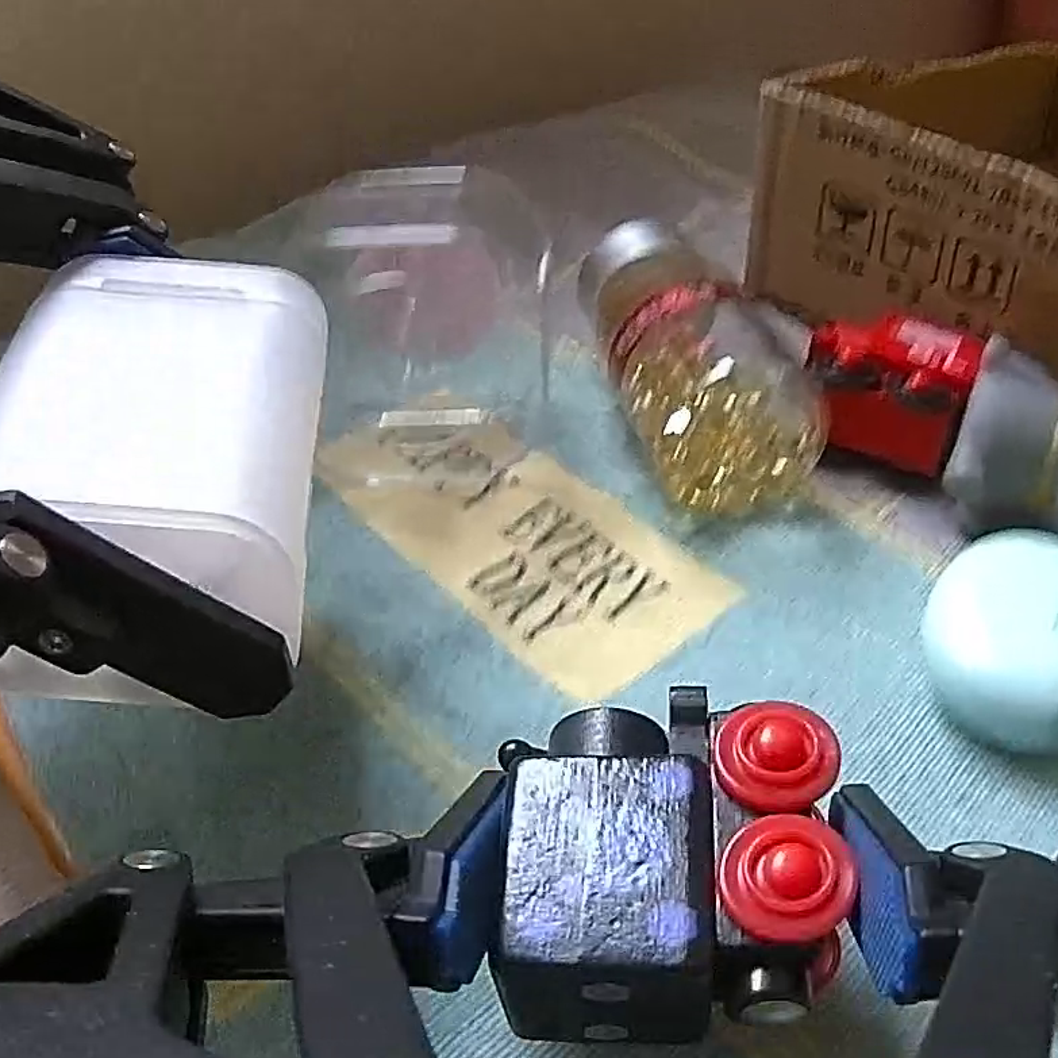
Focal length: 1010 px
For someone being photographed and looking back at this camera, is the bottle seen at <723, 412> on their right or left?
Left
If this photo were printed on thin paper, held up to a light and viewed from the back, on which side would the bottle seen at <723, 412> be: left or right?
Left
